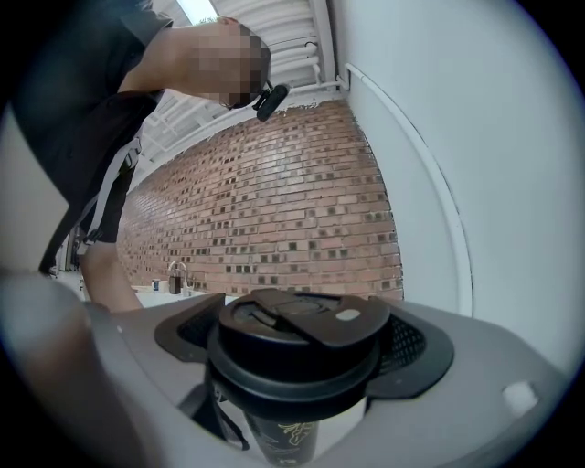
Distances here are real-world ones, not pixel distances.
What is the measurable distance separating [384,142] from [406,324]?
844 mm

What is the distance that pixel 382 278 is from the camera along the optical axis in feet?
1.958

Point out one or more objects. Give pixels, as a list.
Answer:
- black lid (296, 333)

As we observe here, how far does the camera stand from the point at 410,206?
1.570 ft

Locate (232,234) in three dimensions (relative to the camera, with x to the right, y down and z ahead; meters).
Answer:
(-0.405, 0.030, 0.851)

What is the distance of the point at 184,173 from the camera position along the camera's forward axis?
1223 mm

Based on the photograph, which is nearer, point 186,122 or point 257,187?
point 257,187

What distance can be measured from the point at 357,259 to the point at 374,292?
0.184 meters

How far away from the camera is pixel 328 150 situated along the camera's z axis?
0.847 metres

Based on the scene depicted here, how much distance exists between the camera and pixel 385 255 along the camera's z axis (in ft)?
2.033

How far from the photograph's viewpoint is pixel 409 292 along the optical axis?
1.628ft

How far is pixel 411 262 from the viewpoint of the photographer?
49.6 centimetres

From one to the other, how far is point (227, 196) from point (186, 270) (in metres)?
0.645

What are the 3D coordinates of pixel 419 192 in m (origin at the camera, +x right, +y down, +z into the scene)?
(0.464, -0.140, 0.409)

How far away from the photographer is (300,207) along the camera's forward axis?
2.579ft

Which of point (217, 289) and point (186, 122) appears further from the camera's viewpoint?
point (186, 122)

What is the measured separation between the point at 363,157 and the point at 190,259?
55.66 inches

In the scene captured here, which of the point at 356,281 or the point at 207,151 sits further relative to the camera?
the point at 207,151
